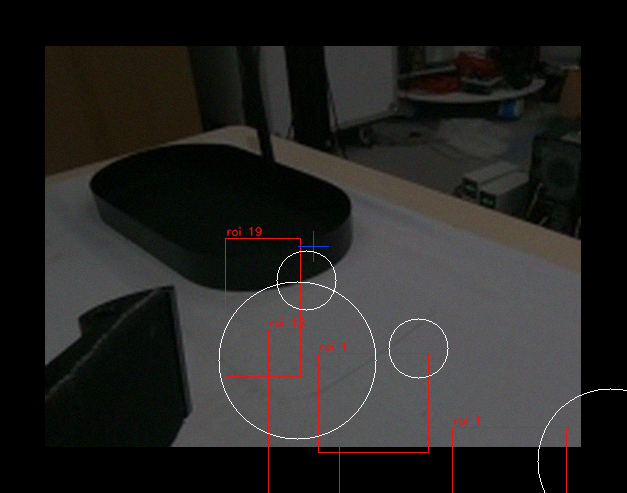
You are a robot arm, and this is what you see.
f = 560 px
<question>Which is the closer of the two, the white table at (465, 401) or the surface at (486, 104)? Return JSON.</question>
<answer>{"result": "white table at (465, 401)"}</answer>
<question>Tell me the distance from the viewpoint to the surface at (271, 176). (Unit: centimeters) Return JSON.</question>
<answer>{"result_cm": 57.0}</answer>
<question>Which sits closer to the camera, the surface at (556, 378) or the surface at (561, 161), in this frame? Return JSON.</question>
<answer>{"result": "surface at (556, 378)"}</answer>
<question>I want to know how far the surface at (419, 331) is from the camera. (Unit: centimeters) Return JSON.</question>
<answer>{"result_cm": 36.8}</answer>
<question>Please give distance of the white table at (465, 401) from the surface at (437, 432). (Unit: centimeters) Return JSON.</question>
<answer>{"result_cm": 2.9}</answer>
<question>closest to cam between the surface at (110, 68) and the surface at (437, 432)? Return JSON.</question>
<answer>{"result": "surface at (437, 432)"}</answer>
